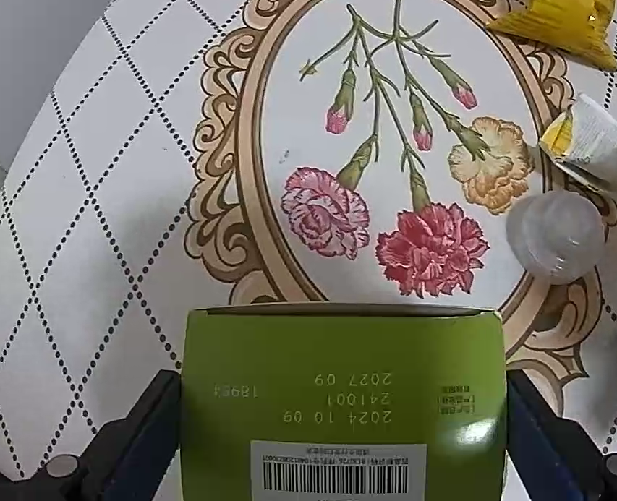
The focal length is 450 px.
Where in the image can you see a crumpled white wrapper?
(589, 138)

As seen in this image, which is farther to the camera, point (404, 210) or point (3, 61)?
point (3, 61)

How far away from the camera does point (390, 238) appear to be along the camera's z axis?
189mm

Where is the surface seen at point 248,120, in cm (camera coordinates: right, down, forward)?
(-3.1, -6.6, 21.8)

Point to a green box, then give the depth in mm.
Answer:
[342,382], 102 mm

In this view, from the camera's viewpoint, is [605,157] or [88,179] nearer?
[605,157]

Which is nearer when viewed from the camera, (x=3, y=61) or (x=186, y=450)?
(x=186, y=450)

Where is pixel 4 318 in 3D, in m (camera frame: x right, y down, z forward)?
(-0.169, 0.037, 0.202)

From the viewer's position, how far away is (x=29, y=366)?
191 millimetres

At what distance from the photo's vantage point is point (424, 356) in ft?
0.334

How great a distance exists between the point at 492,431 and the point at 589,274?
0.118 meters

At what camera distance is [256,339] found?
0.108 meters

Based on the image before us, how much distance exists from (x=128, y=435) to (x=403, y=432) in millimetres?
63

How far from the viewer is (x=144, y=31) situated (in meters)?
0.254

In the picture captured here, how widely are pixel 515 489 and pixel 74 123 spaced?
0.984 ft

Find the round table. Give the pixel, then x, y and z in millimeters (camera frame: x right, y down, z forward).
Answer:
(132, 87), at (-106, -97, 238)

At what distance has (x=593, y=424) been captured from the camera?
15.2cm

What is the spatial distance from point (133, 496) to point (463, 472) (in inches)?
2.97

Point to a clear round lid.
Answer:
(555,234)

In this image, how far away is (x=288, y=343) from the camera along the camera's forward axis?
106mm

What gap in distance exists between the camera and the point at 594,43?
0.614 feet
